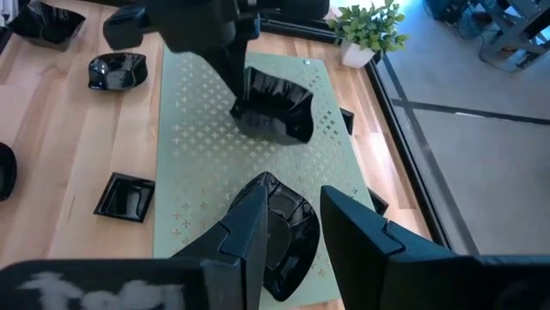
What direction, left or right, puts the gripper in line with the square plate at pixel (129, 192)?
left
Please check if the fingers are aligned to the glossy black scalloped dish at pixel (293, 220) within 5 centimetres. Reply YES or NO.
NO
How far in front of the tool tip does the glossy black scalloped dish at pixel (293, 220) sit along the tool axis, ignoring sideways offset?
12.0 centimetres
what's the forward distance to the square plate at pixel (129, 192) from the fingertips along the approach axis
24.7 centimetres
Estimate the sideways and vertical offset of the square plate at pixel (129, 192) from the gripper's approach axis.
21.0 centimetres to the left; 12.9 centimetres down
